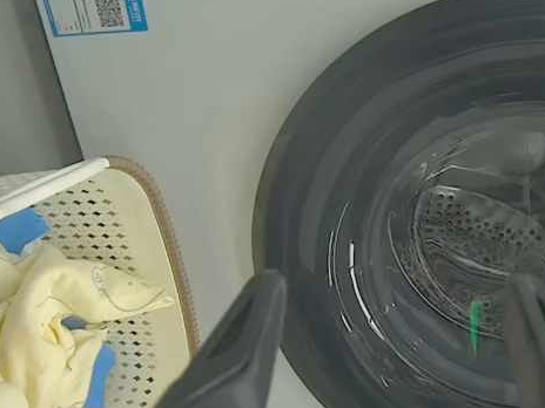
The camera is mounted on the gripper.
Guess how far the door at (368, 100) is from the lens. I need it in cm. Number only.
44.5

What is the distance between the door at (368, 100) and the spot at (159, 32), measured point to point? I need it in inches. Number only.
7.8

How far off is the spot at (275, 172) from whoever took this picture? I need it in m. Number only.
0.491

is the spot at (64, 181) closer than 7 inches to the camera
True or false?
false

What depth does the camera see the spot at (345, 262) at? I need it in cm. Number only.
53.8

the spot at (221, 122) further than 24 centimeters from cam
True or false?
true

